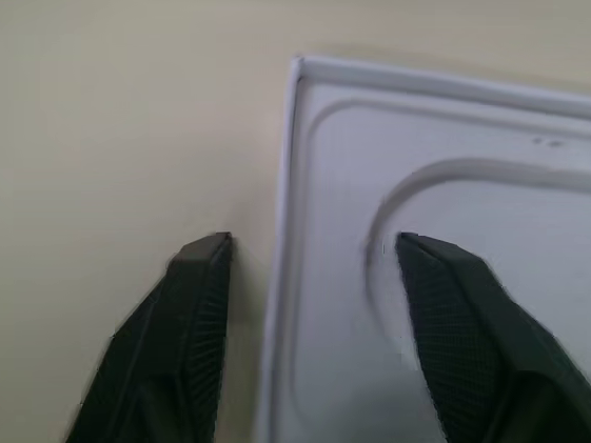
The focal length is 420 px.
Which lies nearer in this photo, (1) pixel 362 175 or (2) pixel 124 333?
(2) pixel 124 333

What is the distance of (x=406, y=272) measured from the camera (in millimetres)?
94

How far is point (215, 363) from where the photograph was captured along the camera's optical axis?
73 millimetres

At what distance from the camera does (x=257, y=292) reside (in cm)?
9.3

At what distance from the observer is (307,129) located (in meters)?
0.106

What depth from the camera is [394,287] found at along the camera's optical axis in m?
0.101

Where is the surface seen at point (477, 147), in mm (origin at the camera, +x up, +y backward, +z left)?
(20, -114, -49)

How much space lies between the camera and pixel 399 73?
109 millimetres

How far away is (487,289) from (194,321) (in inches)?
1.92

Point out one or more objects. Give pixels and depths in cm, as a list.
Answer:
- insert [472,178]: 11.3 cm

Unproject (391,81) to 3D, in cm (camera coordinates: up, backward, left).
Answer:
(3.7, -11.1, -2.5)

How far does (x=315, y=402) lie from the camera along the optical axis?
0.089 m

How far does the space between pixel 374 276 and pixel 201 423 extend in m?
0.052

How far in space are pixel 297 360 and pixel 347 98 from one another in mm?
67

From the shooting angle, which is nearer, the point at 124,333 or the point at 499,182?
the point at 124,333

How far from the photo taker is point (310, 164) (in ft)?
0.339

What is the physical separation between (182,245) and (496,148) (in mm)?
87
